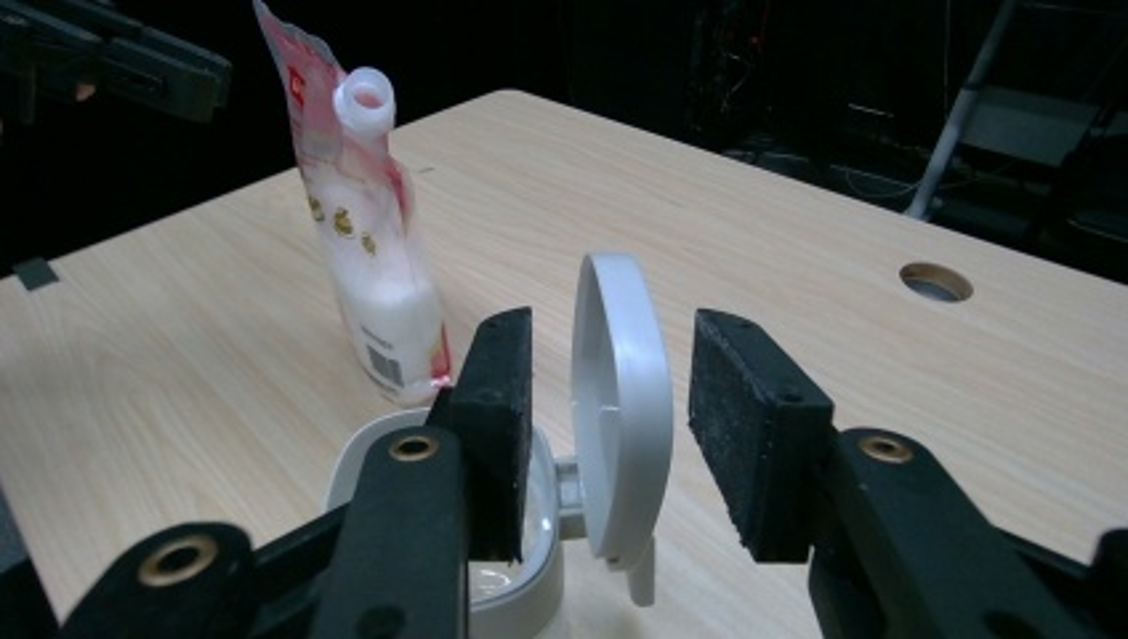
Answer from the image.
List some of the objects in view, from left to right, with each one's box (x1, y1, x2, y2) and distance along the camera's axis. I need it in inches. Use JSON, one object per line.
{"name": "clear spout pouch", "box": [253, 0, 452, 407], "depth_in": 10.2}
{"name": "white plastic lid", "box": [333, 67, 396, 141], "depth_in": 8.2}
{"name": "metal pole", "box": [905, 0, 1019, 221], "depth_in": 53.3}

